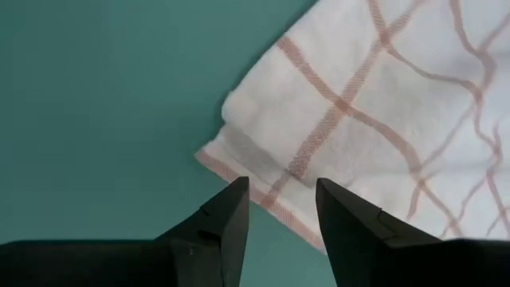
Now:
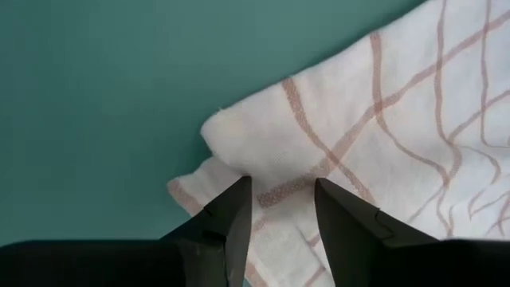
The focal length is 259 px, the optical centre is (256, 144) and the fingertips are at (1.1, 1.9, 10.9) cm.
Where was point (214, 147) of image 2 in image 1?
[229, 119]
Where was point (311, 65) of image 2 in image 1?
[302, 15]
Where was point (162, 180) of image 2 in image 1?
[190, 151]
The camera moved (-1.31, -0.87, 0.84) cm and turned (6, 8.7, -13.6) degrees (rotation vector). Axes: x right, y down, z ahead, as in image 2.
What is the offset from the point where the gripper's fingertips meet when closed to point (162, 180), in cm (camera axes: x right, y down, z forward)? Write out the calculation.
Same point in image 1: (190, 151)
Lens distortion: small
With the camera's turn undone = (190, 151) rotated by (-6, -8.7, 13.6) degrees = (143, 158)
Shift in y = 158 - 180 = -22 px
Pixels from centre = 158 - 144 = 14 px
Depth = (focal length × move down - pixels from centre × move ahead) / shift = (259 × (-0.87) - 14 × 0.84) / (-22) = (-225.33 - 11.76) / (-22) = -237.09 / (-22) = 10.8 cm
Right of the camera = (x - centre x) × depth / focal length = (162 - 256) × 10.8 / 259 = -3.9 cm
Down from the camera = (y - centre y) × depth / focal length = (180 - 144) × 10.8 / 259 = 1.5 cm
From the fingertips = (right, down, depth) - fingertips = (-3.9, 1.5, 10.8) - (1.1, 1.9, 10.9) = (-5.0, -0.4, -0.1) cm
Between the fingers? maybe
